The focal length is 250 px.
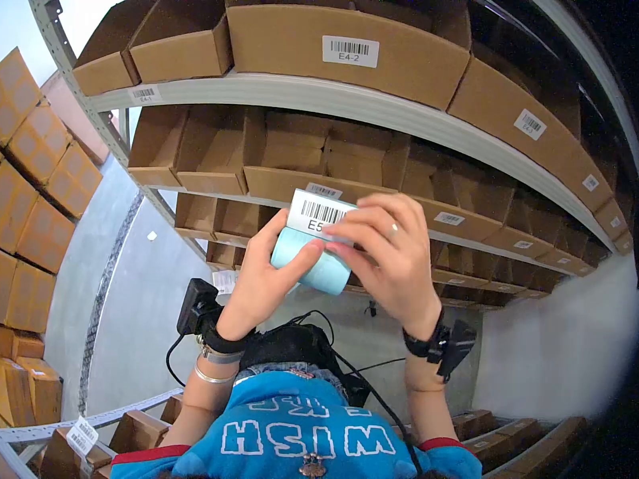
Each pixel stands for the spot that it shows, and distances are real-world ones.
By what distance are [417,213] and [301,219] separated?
111 mm

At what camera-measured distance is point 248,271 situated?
0.223 m

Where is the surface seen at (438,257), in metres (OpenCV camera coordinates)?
(0.468, 0.069, 0.879)

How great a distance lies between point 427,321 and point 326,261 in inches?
5.03

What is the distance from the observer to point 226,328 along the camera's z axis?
0.735ft

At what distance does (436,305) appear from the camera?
0.785 ft

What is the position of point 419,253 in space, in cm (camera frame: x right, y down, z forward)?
(8.5, 1.2, 19.6)

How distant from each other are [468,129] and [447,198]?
0.328m

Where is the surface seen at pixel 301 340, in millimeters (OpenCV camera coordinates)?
(-37, 234, 537)

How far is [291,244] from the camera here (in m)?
0.228

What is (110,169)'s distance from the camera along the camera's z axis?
1.684 meters

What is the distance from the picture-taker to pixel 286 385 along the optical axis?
0.376 meters

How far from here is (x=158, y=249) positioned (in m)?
1.507

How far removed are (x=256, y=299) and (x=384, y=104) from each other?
1.041 feet

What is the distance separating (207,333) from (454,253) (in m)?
1.046

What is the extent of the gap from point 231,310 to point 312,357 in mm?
383

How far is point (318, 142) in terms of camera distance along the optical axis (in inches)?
21.46

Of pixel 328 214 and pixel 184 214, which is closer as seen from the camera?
pixel 328 214

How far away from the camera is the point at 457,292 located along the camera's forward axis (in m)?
1.334
